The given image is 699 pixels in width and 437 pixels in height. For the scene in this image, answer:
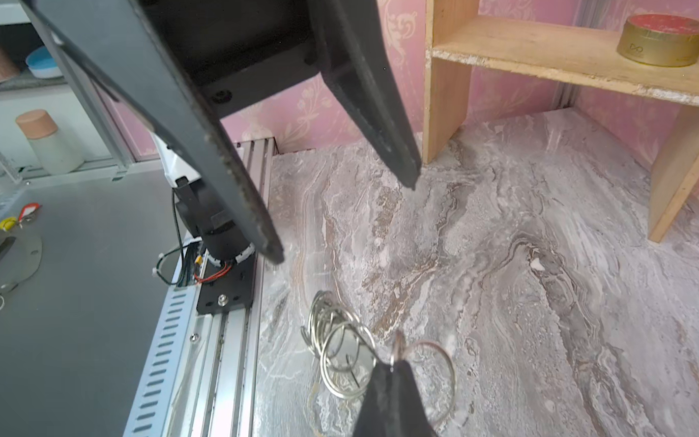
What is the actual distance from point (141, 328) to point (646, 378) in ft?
1.993

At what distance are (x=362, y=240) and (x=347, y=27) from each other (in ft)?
1.502

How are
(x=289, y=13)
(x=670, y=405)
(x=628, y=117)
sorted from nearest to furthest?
(x=289, y=13)
(x=670, y=405)
(x=628, y=117)

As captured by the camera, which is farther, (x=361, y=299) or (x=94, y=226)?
(x=94, y=226)

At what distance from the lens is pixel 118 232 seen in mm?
625

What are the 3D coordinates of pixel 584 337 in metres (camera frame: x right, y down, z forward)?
(0.285, 0.133, 0.395)

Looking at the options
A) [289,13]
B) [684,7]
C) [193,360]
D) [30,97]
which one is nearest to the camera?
[289,13]

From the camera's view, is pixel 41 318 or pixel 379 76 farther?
pixel 41 318

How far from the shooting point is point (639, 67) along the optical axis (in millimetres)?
394

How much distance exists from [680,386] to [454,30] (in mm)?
543

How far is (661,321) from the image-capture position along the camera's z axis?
392 mm

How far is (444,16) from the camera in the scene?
0.504 metres

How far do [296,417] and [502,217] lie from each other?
393mm

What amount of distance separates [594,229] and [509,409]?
307 millimetres

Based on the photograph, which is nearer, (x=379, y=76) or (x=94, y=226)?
(x=379, y=76)

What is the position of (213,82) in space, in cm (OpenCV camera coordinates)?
(-4.9, -4.8, 12.9)

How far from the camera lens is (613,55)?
16.82 inches

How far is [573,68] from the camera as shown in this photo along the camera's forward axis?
0.412 m

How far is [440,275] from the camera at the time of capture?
0.483m

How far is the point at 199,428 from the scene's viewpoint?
1.311 ft

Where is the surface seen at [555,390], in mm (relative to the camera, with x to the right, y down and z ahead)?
(225, 173, 364)

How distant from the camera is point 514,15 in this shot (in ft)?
2.179

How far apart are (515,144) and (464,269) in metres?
0.338
